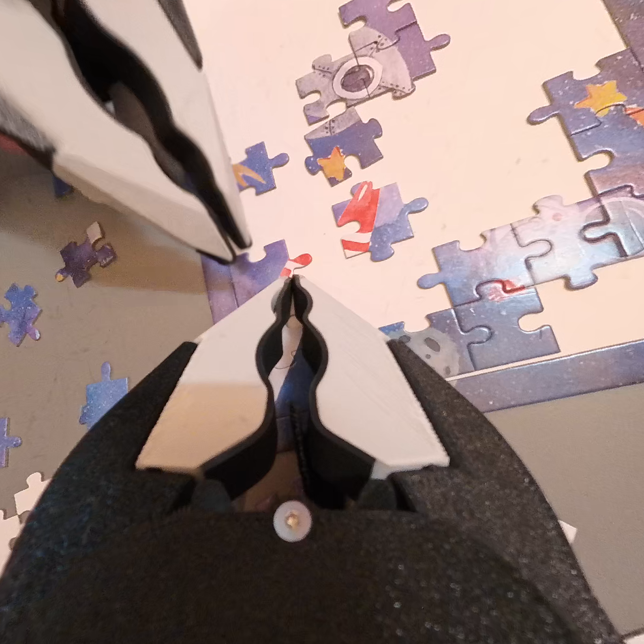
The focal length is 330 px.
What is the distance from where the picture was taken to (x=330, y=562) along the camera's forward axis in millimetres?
48

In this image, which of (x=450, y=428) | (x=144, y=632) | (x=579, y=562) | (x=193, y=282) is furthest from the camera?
(x=193, y=282)

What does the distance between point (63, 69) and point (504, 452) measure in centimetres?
14.9

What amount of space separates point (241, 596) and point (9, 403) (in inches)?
8.62

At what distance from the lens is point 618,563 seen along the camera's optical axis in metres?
0.124

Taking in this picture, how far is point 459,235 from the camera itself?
14.4cm

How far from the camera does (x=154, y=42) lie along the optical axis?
101 mm

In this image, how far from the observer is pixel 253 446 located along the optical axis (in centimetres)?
6.8

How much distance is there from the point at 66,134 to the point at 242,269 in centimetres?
8.5

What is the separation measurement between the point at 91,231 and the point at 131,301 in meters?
0.052

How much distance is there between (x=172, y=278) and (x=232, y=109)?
97 millimetres

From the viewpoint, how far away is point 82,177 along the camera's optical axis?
0.094m

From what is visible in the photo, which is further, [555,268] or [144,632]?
[555,268]

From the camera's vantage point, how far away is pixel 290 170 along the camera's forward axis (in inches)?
6.32

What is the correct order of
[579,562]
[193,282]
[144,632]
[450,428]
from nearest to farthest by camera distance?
[144,632] → [450,428] → [579,562] → [193,282]

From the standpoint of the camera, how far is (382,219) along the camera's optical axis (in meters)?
0.149

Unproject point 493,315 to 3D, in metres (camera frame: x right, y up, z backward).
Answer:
(0.069, 0.003, -0.138)

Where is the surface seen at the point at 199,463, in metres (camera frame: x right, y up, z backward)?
(-0.024, -0.028, -0.063)

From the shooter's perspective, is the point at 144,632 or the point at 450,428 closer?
the point at 144,632

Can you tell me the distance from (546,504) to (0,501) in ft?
0.840

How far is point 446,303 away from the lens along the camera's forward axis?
143mm

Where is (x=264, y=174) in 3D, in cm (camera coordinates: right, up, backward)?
(-3.0, 7.6, -16.3)
